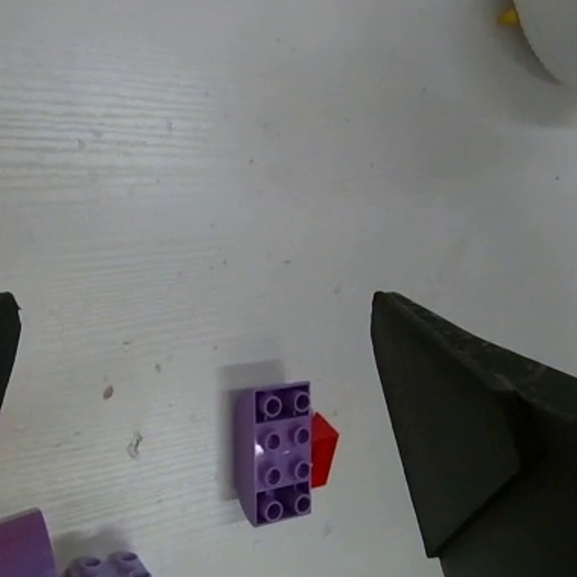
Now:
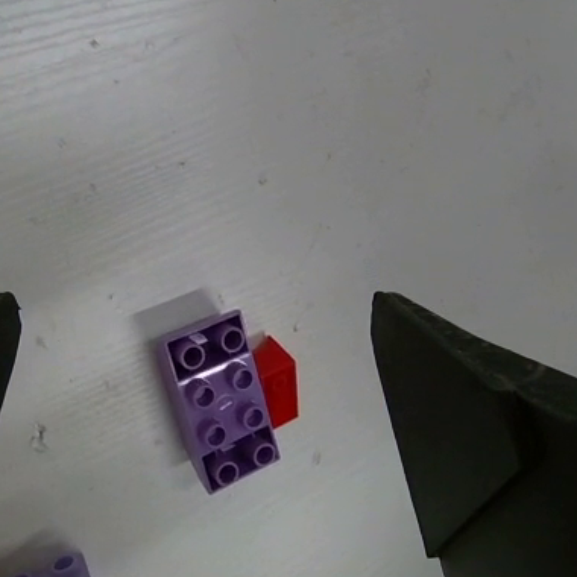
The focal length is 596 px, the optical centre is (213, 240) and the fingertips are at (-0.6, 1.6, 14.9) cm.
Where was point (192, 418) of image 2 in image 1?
[258, 457]
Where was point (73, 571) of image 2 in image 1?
[140, 562]
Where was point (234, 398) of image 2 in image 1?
[292, 450]
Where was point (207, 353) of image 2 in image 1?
[283, 406]
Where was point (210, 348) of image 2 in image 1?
[284, 404]
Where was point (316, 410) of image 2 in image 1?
[338, 485]
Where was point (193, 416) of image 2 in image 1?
[259, 456]
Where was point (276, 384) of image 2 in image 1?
[320, 450]
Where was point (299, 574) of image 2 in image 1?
out of view
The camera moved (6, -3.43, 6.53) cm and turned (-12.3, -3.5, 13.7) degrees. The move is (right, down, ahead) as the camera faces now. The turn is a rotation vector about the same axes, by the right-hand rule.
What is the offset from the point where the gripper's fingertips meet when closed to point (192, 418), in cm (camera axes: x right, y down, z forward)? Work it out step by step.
Same point in image 1: (258, 457)
Lens distortion: small
Without the rotation = (258, 457) rotated by (12.3, 3.5, -13.7) degrees = (325, 303)
Shift in x = 325 - 192 = 133 px
Pixels from centre = 325 - 213 = 112 px
Depth = (focal length · move right - pixels from centre · move ahead) / shift = (596 · 6 - 112 · 6.53) / 133 = (3576 - 731.36) / 133 = 2844.64 / 133 = 21.4 cm
Right of the camera = (x - centre x) · depth / focal length = (192 - 213) · 21.4 / 596 = -0.8 cm
Down from the camera = (y - centre y) · depth / focal length = (418 - 240) · 21.4 / 596 = 6.4 cm
Offset = (right, down, depth) - fingertips = (-0.8, 6.4, 21.4) - (-0.6, 1.6, 14.9) = (-0.2, 4.8, 6.5) cm
Would closing now pinch that exact spot? no
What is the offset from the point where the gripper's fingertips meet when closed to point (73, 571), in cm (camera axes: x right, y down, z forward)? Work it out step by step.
Same point in image 1: (140, 562)
Lens distortion: small
Without the rotation = (140, 562) rotated by (12.3, 3.5, -13.7) degrees = (238, 415)
Shift in x = 238 - 73 = 165 px
Pixels from centre = 238 - 213 = 25 px
Depth = (focal length · move right - pixels from centre · move ahead) / shift = (596 · 6 - 25 · 6.53) / 165 = (3576 - 163.25) / 165 = 3412.75 / 165 = 20.7 cm
Right of the camera = (x - centre x) · depth / focal length = (73 - 213) · 20.7 / 596 = -4.9 cm
Down from the camera = (y - centre y) · depth / focal length = (571 - 240) · 20.7 / 596 = 11.5 cm
Offset = (right, down, depth) - fingertips = (-4.9, 11.5, 20.7) - (-0.6, 1.6, 14.9) = (-4.3, 9.9, 5.8) cm
Would closing now pinch that exact spot? no
